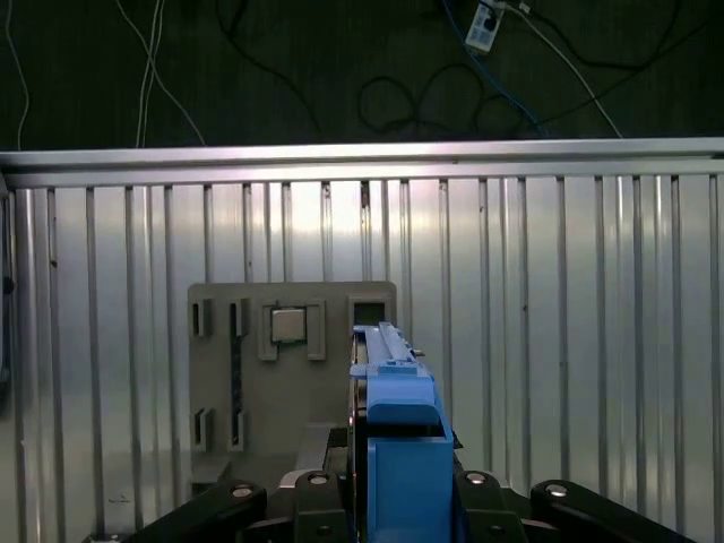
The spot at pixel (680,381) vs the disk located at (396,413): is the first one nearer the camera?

no

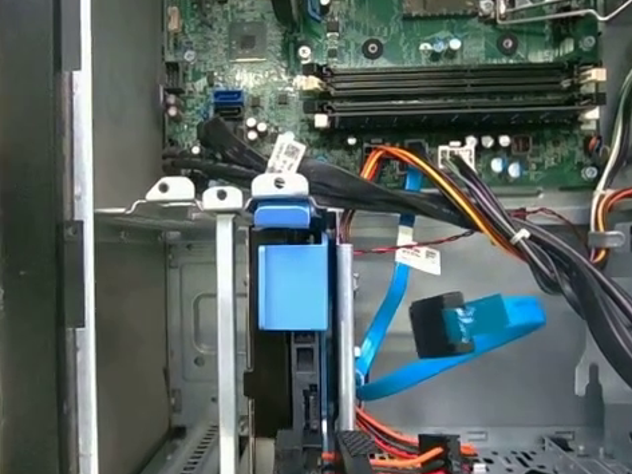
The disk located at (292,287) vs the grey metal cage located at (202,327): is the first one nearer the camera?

yes

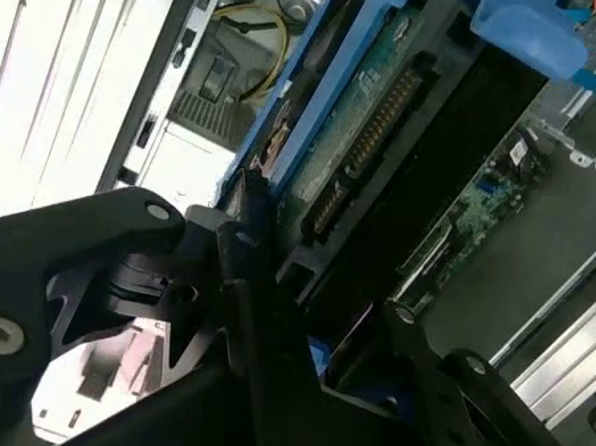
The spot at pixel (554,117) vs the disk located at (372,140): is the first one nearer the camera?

no

